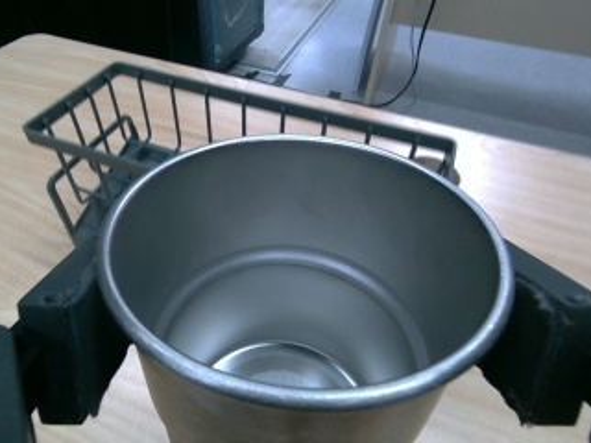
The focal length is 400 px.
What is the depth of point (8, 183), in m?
0.347
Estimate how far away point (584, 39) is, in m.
1.287
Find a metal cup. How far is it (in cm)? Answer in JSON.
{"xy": [307, 268], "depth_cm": 11.9}
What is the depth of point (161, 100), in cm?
43.9
